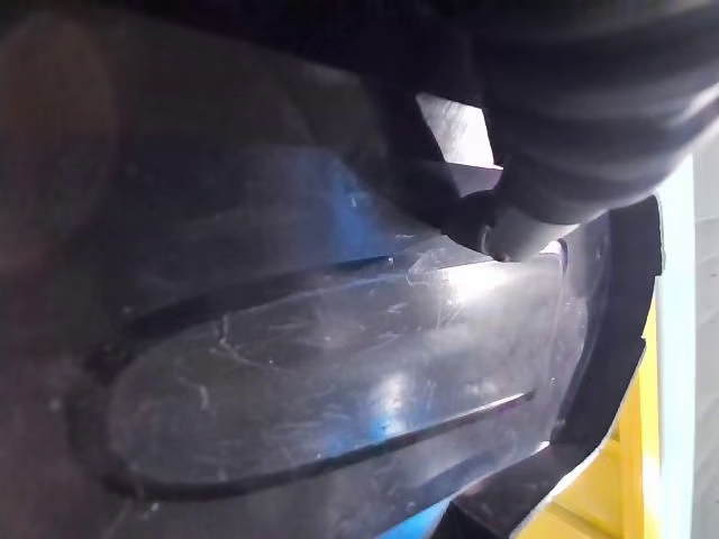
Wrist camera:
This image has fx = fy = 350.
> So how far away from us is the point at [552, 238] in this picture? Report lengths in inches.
~2.8 inches
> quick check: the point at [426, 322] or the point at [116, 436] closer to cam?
The point at [116, 436]
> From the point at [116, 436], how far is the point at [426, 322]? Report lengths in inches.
~2.7 inches
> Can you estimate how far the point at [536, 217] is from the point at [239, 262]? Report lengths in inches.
~2.2 inches
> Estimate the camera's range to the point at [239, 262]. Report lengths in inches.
~2.6 inches
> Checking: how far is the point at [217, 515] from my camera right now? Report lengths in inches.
~2.8 inches
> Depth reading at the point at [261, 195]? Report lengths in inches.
~2.6 inches
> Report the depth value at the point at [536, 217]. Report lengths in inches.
~2.6 inches
